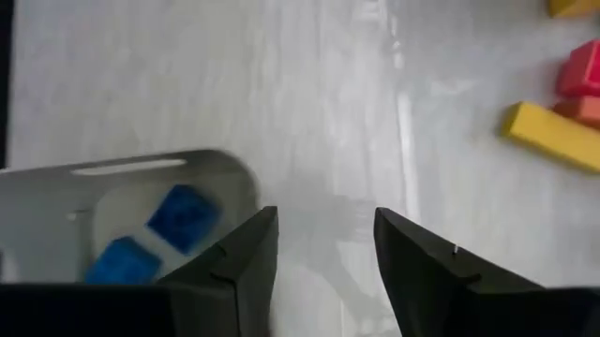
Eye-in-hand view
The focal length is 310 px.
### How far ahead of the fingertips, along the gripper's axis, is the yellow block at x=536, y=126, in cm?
10.5 centimeters

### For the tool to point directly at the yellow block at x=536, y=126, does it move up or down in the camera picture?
up

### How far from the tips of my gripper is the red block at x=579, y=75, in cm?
21.8 centimeters

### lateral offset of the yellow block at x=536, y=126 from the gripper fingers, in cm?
14.9 centimeters right

